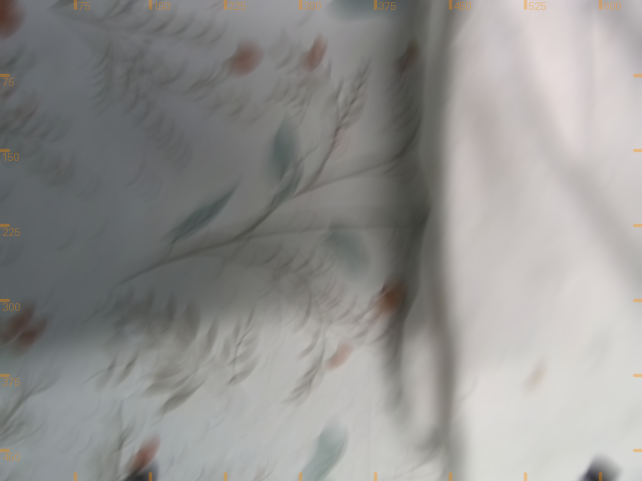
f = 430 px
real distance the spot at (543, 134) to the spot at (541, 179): 1.8 centimeters.
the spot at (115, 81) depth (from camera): 16.1 centimeters.
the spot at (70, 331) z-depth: 15.4 centimeters.
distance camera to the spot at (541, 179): 15.4 centimeters.
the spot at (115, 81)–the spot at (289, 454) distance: 14.3 centimeters.
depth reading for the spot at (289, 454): 16.5 centimeters.
